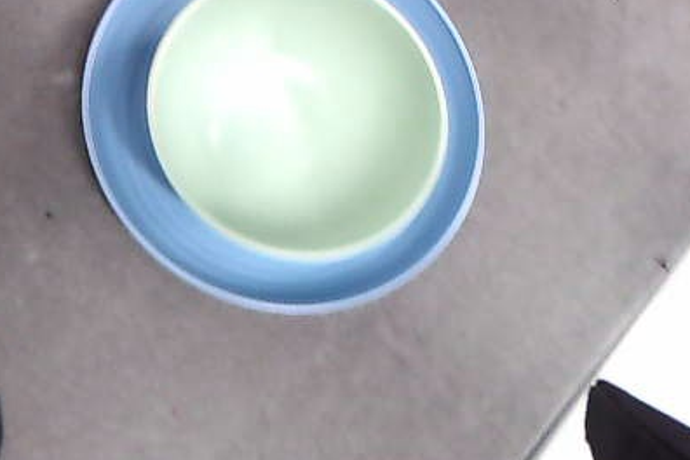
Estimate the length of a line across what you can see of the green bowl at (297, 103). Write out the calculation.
Actual span ~ 13.8 cm
Edges: (148, 112), (445, 112)
Span in the image = 445 - 148 = 297 px
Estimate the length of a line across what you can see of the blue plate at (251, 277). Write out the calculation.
Actual span ~ 20.2 cm
Edges: (82, 117), (481, 117)
Span in the image = 481 - 82 = 399 px
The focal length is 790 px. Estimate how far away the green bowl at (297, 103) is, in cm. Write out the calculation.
Depth = focal length * actual span / span in the image = 790 * 13.8 / 297 = 36.7 cm
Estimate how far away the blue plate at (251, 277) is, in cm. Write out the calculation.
Depth = focal length * actual span / span in the image = 790 * 20.2 / 399 = 40.0 cm
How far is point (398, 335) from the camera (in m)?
0.40
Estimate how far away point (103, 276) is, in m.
0.38
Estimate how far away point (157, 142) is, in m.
0.34
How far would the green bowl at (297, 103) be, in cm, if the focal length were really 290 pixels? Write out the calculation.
Depth = focal length * actual span / span in the image = 290 * 13.8 / 297 = 13.5 cm
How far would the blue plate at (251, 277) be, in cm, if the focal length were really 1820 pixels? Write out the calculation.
Depth = focal length * actual span / span in the image = 1820 * 20.2 / 399 = 92.1 cm
